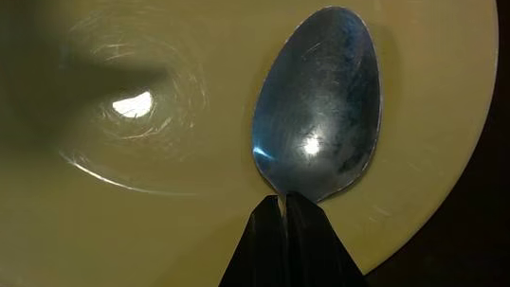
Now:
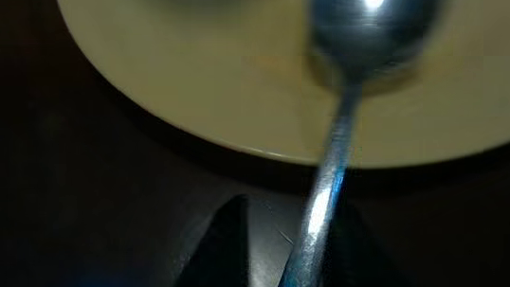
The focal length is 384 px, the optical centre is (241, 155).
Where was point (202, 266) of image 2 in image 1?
on the gripper
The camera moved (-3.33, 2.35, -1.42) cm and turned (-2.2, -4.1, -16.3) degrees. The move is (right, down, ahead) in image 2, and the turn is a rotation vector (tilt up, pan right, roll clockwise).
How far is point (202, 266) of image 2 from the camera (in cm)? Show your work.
In image 1: it moves with the camera, so can't triangulate
Estimated depth ≈ 7.5 cm
